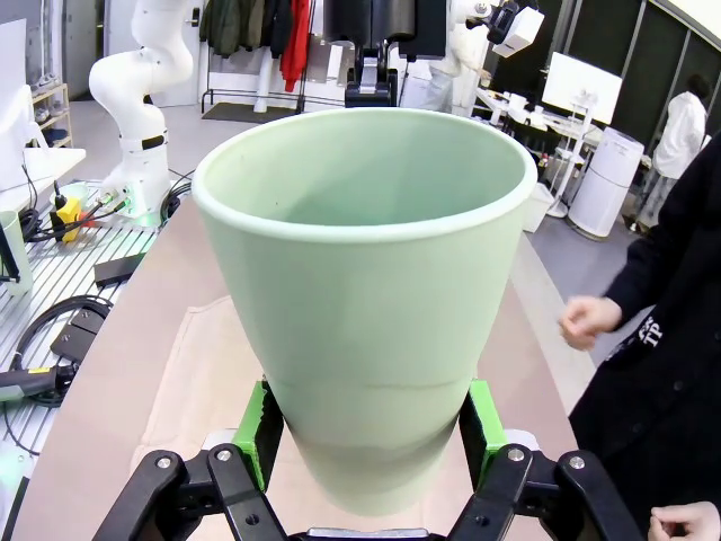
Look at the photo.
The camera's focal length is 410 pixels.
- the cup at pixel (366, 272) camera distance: 6.3 cm
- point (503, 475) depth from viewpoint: 8.7 cm
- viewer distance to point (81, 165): 253.8 cm
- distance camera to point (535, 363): 51.5 cm
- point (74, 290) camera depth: 65.8 cm
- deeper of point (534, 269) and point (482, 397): point (534, 269)
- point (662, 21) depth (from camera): 279.7 cm
